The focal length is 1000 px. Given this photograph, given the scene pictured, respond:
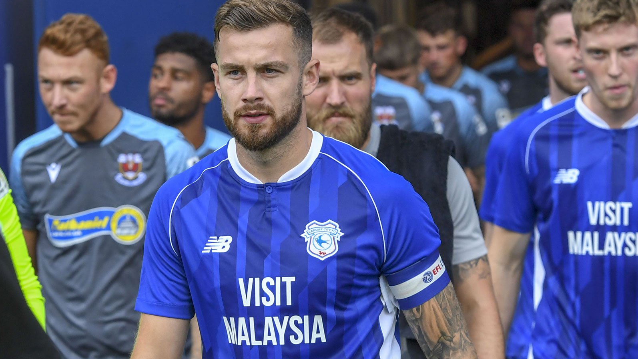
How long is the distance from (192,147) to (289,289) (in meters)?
2.54

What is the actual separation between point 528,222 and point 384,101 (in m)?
2.87

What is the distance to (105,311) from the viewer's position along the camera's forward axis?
5.02m

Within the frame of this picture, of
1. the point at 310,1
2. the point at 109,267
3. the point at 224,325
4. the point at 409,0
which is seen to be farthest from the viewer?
the point at 409,0

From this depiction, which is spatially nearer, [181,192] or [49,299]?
[181,192]

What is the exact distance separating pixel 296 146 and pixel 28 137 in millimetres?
3832

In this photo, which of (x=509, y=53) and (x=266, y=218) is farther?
(x=509, y=53)

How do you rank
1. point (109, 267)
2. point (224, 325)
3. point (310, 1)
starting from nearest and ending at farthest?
point (224, 325), point (109, 267), point (310, 1)

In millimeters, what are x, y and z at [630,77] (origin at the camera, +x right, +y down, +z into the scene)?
(1325, -434, 4251)

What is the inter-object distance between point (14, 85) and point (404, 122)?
266cm

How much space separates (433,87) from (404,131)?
14.4 ft

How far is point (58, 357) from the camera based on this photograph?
1954mm

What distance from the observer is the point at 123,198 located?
5071 millimetres

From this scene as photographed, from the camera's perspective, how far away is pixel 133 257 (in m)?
5.02

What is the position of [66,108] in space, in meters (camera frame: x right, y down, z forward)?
(-1.29, -0.36, 5.07)

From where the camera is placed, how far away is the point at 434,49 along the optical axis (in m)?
8.93

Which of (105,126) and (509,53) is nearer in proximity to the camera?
(105,126)

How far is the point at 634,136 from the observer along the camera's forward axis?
428 cm

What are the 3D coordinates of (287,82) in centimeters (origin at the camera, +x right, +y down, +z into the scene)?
(-9, -28, 291)

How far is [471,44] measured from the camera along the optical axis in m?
11.3

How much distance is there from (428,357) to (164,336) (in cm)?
78

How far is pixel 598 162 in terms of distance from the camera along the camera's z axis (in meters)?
4.31

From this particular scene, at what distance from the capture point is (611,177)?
426 cm
